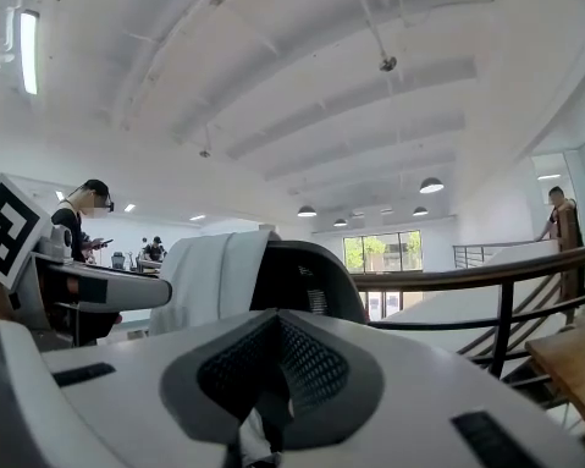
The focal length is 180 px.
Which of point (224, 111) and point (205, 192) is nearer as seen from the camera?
point (224, 111)

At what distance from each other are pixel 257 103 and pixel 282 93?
0.51 metres

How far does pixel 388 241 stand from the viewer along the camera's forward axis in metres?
6.63

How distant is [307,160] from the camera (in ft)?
15.94

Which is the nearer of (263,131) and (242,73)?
(242,73)

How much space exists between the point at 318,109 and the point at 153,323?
399.2 centimetres

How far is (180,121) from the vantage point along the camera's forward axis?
2.84m

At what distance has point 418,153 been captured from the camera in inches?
162.34

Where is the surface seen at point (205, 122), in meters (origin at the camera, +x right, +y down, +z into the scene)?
(-1.592, -2.061, 2.854)

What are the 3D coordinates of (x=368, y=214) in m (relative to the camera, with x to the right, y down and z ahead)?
(2.845, -0.710, 6.675)

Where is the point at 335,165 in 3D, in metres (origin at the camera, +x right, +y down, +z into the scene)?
(1.204, -1.884, 4.869)

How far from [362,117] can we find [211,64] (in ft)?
9.67

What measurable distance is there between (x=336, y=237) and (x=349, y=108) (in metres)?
5.23

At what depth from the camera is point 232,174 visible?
5054 millimetres

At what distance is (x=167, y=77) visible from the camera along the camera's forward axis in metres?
1.84

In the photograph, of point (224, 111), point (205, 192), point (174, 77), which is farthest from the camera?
point (205, 192)

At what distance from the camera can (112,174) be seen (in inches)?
130.88

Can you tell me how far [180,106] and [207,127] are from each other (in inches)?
29.82

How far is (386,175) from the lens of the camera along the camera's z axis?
4856 mm

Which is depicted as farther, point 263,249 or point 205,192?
point 205,192

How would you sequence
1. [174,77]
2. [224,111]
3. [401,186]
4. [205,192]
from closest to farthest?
[174,77] → [224,111] → [205,192] → [401,186]

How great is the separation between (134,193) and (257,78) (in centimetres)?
404.9

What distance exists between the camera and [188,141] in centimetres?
333.8
